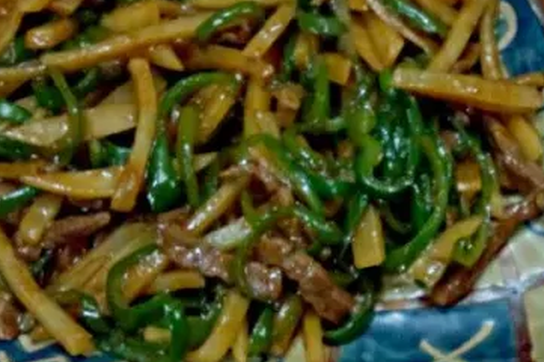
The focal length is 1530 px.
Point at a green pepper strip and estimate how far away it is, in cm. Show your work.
Pixel: (436, 211)
Endpoints: (401, 270), (446, 150)
Size in the image = sqrt((446 - 401)^2 + (270 - 150)^2) = 128 px
Physical size ≈ 2.8 cm
Depth = focal length * physical size / size in the image = 1530 * 2.8 / 128 = 33.5 cm
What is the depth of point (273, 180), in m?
0.328
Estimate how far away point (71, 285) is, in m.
0.329
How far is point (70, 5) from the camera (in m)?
0.343
